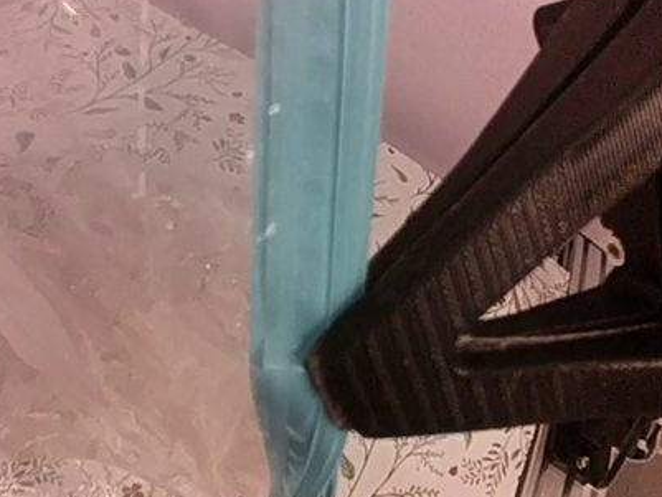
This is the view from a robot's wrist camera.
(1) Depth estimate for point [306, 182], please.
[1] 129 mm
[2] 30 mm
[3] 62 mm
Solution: [3] 62 mm
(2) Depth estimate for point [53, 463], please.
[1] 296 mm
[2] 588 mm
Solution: [1] 296 mm
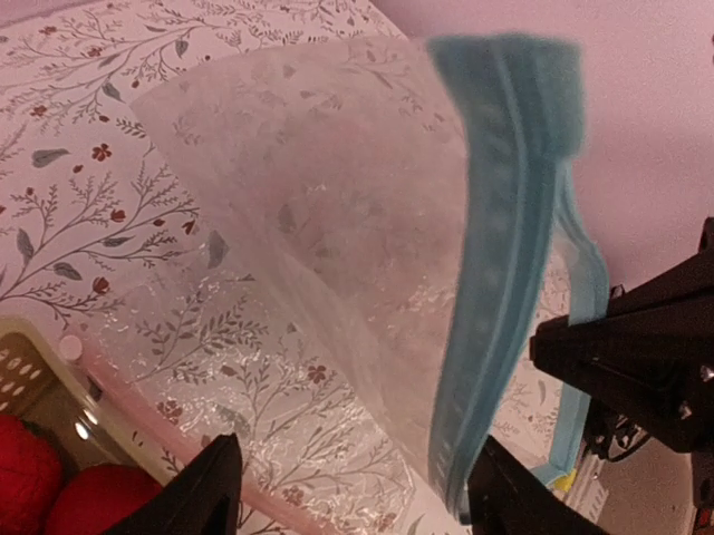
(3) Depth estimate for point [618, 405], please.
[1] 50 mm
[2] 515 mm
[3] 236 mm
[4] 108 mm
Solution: [4] 108 mm
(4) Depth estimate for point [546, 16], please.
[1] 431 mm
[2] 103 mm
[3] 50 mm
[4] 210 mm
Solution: [1] 431 mm
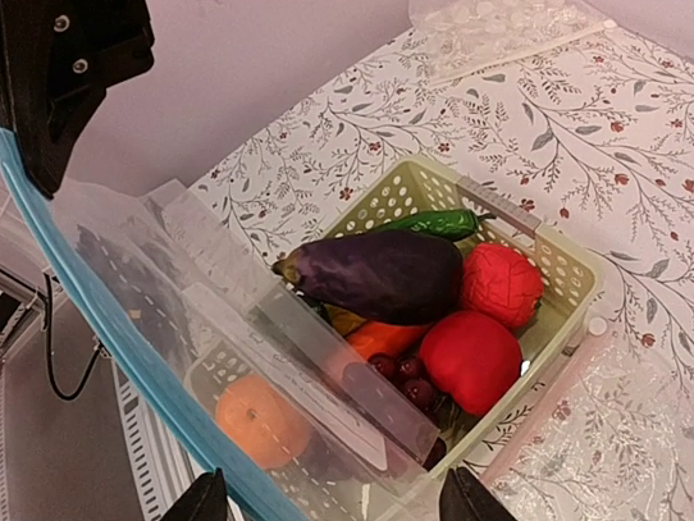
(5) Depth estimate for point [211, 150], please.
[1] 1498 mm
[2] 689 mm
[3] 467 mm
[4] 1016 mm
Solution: [2] 689 mm
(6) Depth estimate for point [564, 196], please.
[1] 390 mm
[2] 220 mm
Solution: [1] 390 mm
